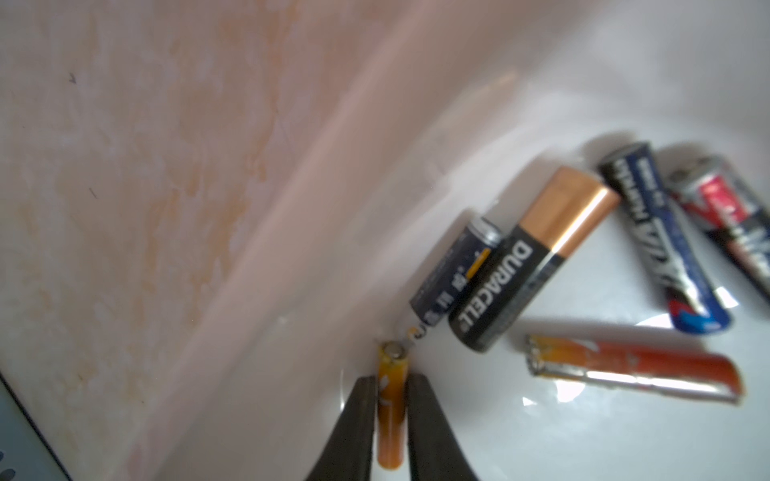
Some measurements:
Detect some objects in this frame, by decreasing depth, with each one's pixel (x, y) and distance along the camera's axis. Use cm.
- small dark blue battery: [438, 294]; 7.4 cm
- white plastic container: [467, 104]; 7.1 cm
- black copper battery: [537, 228]; 6.2 cm
- small dark blue battery: [631, 170]; 5.8 cm

